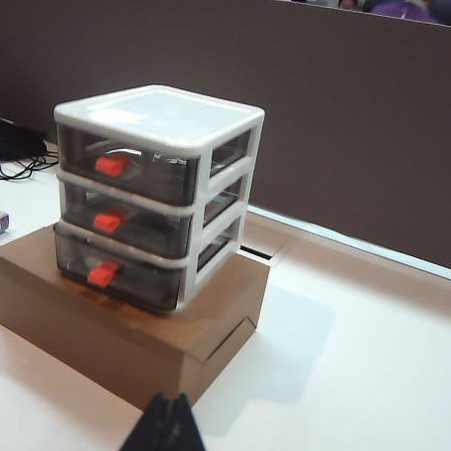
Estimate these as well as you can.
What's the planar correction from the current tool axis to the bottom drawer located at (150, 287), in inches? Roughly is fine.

2 inches to the left, then 6 inches down.

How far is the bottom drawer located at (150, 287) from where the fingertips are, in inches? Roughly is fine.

Approx. 12 inches.

